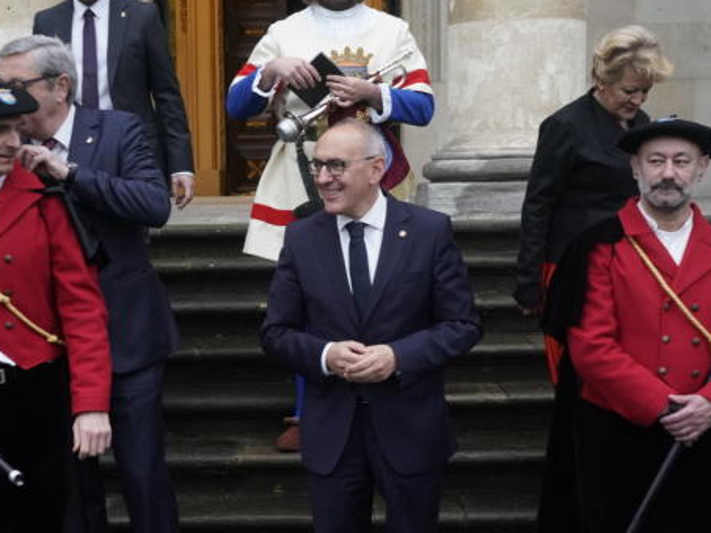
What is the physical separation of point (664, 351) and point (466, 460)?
1.67 metres

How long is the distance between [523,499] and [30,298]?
2438 mm

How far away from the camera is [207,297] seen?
6.92 metres

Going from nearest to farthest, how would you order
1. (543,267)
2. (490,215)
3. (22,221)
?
1. (22,221)
2. (543,267)
3. (490,215)

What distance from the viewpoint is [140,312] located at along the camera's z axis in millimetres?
4906

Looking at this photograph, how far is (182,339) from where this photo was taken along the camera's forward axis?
6.64 metres

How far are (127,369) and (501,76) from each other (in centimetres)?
338

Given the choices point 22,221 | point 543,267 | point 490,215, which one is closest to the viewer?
point 22,221

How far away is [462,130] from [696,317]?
141 inches

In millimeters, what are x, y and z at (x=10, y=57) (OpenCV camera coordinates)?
(-1069, -649, 4477)

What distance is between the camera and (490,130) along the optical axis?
25.1ft

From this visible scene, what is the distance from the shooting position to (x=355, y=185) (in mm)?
4342

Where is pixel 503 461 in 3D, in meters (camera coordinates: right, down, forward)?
(0.59, 0.78, 5.82)

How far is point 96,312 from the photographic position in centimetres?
424

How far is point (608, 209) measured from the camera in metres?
5.20

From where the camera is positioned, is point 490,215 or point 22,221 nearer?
point 22,221

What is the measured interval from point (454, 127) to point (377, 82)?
2.45 m

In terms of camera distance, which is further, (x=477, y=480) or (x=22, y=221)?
(x=477, y=480)

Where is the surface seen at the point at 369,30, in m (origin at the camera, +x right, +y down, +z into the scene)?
(0.05, -0.91, 5.64)

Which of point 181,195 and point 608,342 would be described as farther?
point 181,195

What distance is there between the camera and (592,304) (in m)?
4.35

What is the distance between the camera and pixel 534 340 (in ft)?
21.6

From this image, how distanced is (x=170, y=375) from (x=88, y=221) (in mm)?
1747
